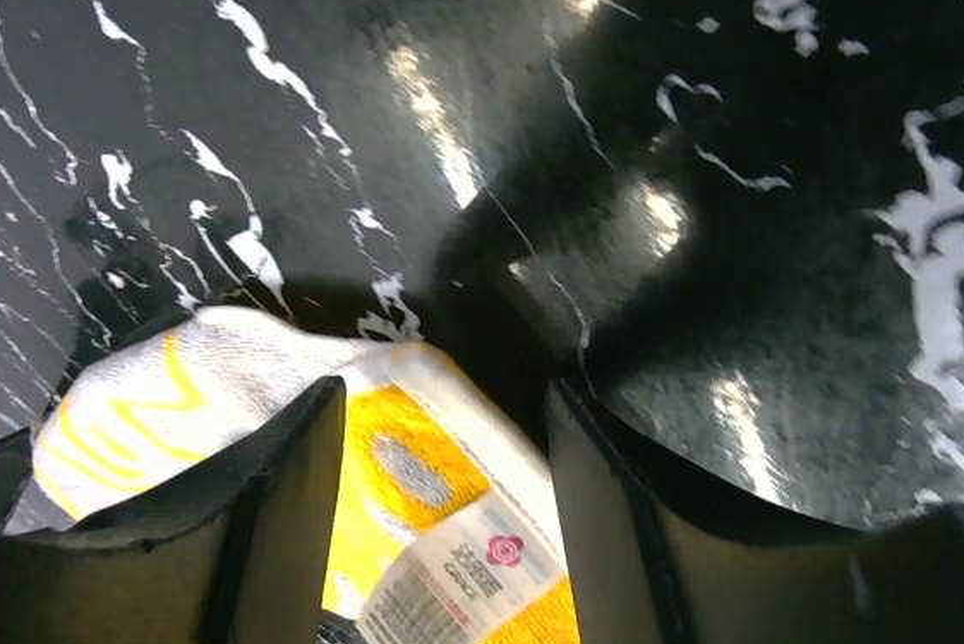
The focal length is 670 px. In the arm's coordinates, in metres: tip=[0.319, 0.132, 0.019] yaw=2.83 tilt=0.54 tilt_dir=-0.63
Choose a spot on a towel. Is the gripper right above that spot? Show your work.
Towel: pixel (429, 445)
Spot straight below the gripper: (444, 390)
Gap right in the image ≈ -0.001 m
Gap up in the image ≈ -0.013 m
Image right, in the arm's axes = (cos(yaw), sin(yaw)) = (cos(2.83), sin(2.83)) = (-0.952, 0.307)
Image up, in the arm's axes = (-sin(yaw), cos(yaw)) = (-0.307, -0.952)
Move = gap right × image right + gap up × image up = -0.001 × (-0.952, 0.307) + (-0.013) × (-0.307, -0.952) = (0.005, 0.012) m
New position = tip + move = (0.319, 0.132) + (0.005, 0.012) = (0.324, 0.144) m
Distance to move = √(0.005² + 0.012²) = 0.013 m
Lined up (within 0.02 m)? 0.013 < 0.02, so yes
